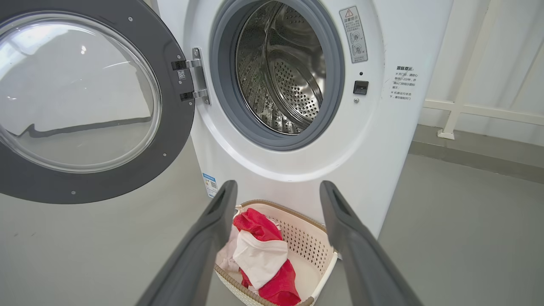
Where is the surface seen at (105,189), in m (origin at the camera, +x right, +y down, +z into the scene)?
(-0.390, 0.046, 0.482)

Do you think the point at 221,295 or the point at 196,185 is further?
the point at 196,185

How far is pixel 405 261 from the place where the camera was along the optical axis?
57.9cm

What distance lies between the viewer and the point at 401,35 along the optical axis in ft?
0.906

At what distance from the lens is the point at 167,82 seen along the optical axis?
1.591ft

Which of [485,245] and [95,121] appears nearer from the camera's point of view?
[95,121]

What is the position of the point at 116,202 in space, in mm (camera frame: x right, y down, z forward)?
(-639, 134, 846)

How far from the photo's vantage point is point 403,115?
1.051 ft

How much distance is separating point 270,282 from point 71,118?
21.25 inches

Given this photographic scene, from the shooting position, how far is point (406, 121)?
1.055 ft

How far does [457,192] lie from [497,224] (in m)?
0.176

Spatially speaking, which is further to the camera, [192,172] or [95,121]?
[192,172]

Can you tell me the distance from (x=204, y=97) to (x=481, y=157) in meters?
1.193

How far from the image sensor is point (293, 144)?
1.583 feet

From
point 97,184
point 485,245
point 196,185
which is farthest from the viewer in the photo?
point 196,185

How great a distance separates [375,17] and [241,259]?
51.3 centimetres

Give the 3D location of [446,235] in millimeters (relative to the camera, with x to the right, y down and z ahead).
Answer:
(556, 206, 646)

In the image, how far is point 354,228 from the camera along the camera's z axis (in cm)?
7.6

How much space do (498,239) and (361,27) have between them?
784mm

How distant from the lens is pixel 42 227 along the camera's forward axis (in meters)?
0.749

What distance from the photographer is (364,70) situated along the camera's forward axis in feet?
1.102

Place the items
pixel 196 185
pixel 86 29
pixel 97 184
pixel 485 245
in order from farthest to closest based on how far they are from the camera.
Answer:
pixel 196 185 → pixel 485 245 → pixel 97 184 → pixel 86 29

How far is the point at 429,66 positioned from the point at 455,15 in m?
1.000
